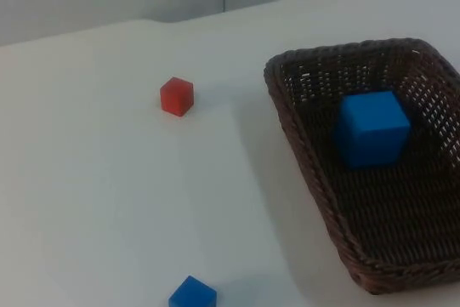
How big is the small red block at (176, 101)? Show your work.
True size ≈ 4.2 cm
Edges: (176, 77), (176, 115)
Size in the image = 115 - 77 = 38 px
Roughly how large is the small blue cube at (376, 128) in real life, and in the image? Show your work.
True size ≈ 7.4 cm
Edges: (334, 133), (410, 125)
Size in the image = √((410 - 334)² + (133 - 125)²) = 76 px
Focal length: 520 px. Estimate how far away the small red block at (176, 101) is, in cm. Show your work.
Depth = focal length × true size / size in the image = 520 × 4.2 / 38 = 57.5 cm
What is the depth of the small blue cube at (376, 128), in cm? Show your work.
Depth = focal length × true size / size in the image = 520 × 7.4 / 76 = 50.6 cm
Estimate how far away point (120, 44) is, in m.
0.699
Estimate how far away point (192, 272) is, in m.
0.464
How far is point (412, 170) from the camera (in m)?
0.520
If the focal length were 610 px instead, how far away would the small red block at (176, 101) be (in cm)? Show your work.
Depth = focal length × true size / size in the image = 610 × 4.2 / 38 = 67.4 cm
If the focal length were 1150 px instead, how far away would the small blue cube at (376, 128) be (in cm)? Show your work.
Depth = focal length × true size / size in the image = 1150 × 7.4 / 76 = 112.0 cm
